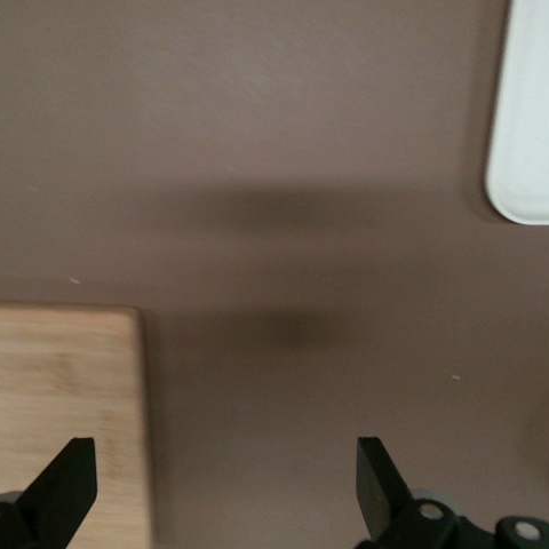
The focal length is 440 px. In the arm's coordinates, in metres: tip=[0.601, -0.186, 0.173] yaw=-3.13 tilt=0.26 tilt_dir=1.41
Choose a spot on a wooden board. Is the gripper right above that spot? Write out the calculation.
Wooden board: at (13, 400)
Going straight down, the gripper lands at: (251, 282)
Gap right in the image ≈ -0.194 m
Gap up in the image ≈ -0.095 m
Image right, in the arm's axes = (cos(yaw), sin(yaw)) = (cos(-3.13), sin(-3.13)) = (-1.000, -0.012)
Image up, in the arm's axes = (-sin(yaw), cos(yaw)) = (0.012, -1.000)
Move = gap right × image right + gap up × image up = -0.194 × (-1.000, -0.012) + (-0.095) × (0.012, -1.000) = (0.193, 0.097) m
Target = tip + move = (0.601, -0.186) + (0.193, 0.097) = (0.794, -0.089) m
Length of the move = √(0.193² + 0.097²) = 0.216 m
Lined up (within 0.02 m)? 0.216 ≥ 0.02, so no
